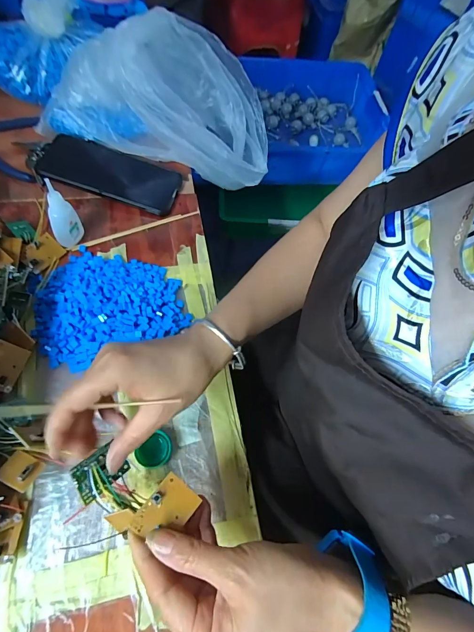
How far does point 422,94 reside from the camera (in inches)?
9.30

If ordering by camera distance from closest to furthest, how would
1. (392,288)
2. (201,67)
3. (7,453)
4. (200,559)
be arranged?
(200,559) → (392,288) → (7,453) → (201,67)

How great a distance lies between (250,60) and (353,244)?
121.1 centimetres

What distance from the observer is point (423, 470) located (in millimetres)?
195

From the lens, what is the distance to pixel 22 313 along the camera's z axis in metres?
0.354

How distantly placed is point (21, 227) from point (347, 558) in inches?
18.67

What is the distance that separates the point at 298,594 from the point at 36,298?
351 mm

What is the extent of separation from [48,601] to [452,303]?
1.178ft

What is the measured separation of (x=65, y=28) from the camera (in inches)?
19.94

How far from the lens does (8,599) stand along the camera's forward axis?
249 mm

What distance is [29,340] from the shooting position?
0.326 m

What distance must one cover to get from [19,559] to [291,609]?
0.737ft

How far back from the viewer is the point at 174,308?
37.2 cm

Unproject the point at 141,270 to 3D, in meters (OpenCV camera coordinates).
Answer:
(-0.113, -0.053, 0.389)

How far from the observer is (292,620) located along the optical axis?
0.595ft

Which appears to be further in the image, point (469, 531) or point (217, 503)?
point (217, 503)

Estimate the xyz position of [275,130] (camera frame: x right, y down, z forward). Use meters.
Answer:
(0.122, -0.600, 1.109)

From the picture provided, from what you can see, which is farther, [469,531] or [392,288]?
[392,288]

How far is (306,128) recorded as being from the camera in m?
1.099

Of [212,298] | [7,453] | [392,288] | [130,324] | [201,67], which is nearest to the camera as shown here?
[392,288]

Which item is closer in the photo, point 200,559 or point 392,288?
point 200,559

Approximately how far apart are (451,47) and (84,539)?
0.452 m

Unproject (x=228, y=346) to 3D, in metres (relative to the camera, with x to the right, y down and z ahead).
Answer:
(-0.008, 0.025, 0.271)
